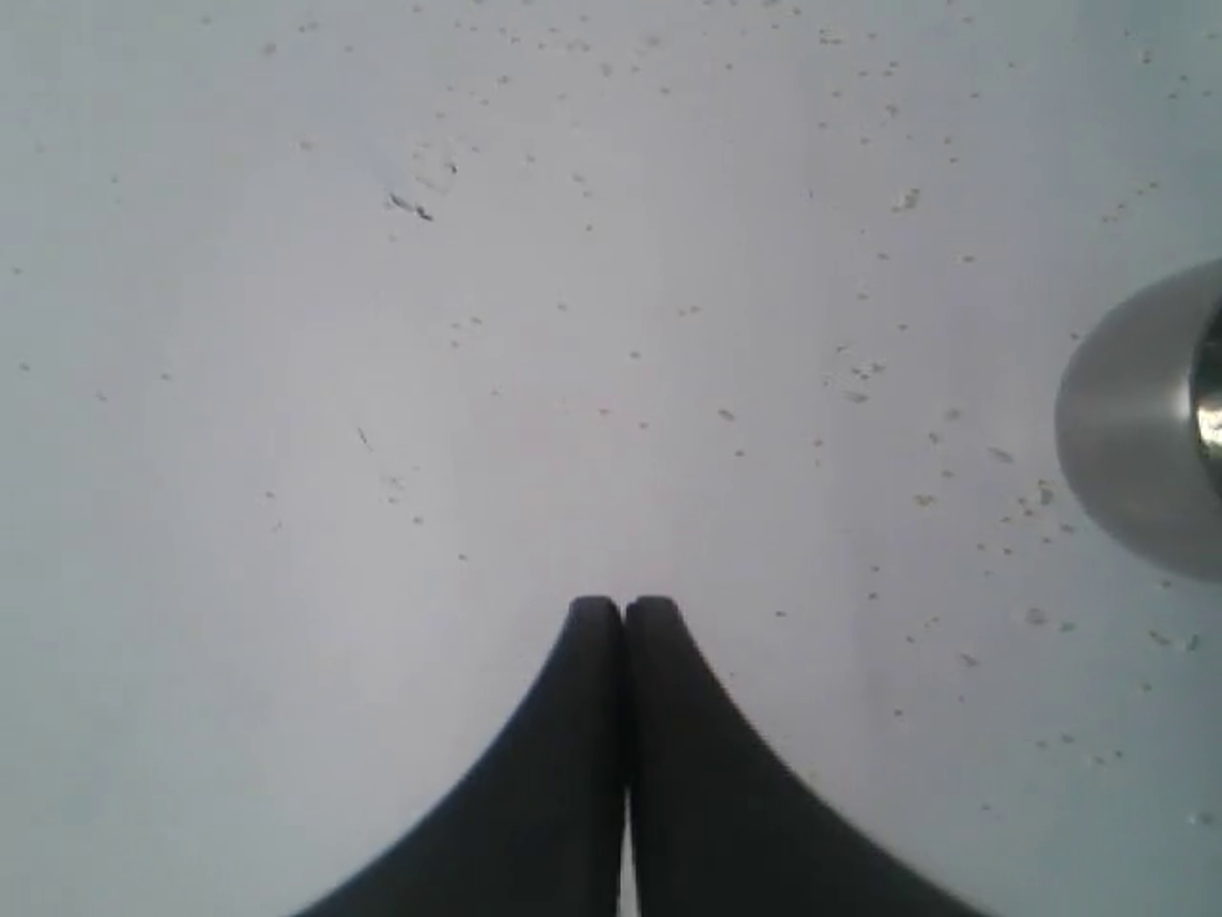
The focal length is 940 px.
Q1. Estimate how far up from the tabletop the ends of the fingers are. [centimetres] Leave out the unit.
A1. 13.9

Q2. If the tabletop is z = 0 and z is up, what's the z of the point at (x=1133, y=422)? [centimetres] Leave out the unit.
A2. 5.5

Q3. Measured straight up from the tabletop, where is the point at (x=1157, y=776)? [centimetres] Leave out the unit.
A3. 0.0

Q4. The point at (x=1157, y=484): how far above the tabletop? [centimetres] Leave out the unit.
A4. 5.8

